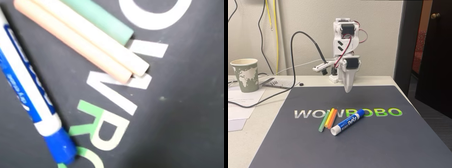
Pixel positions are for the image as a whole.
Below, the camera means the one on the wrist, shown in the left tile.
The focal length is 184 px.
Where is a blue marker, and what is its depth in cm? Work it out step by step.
Location: (16, 77)
Opposite edges: (11, 86), (34, 72)
Apparent span = sqrt((34 - 11)**2 + (86 - 72)**2) = 27 px
Physical span ~ 1.7 cm
Distance = focal length * physical span / apparent span = 184 * 1.7 / 27 = 11.6 cm
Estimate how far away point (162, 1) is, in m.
0.102
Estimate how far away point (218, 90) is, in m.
0.113
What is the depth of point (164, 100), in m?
0.122
